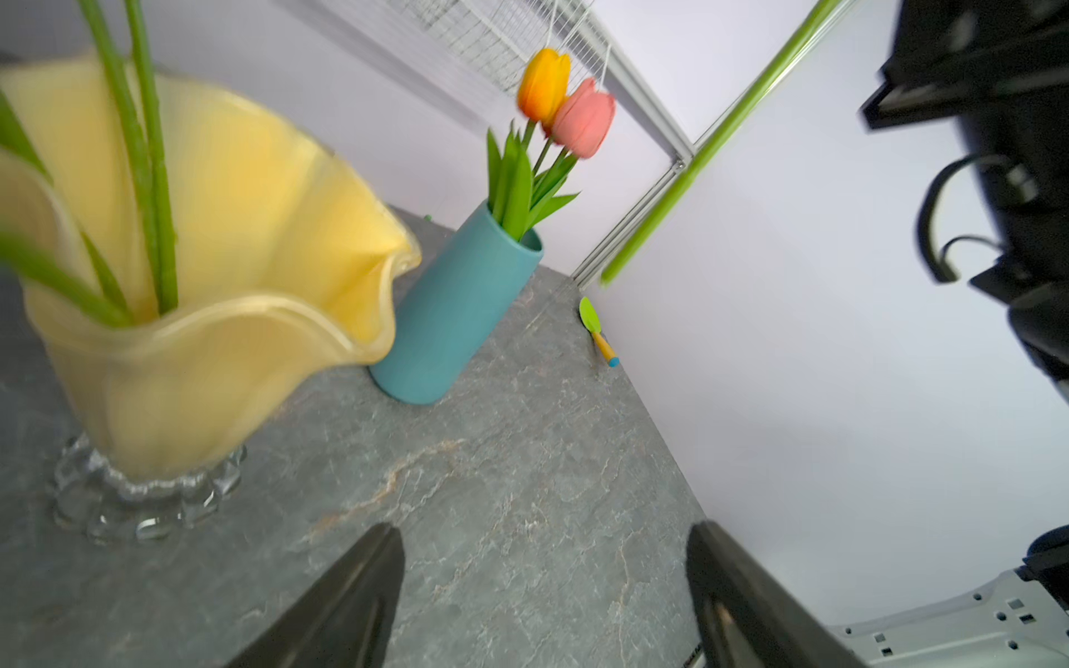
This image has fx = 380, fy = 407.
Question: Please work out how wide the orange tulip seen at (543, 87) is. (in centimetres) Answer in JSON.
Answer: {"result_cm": 3.2}

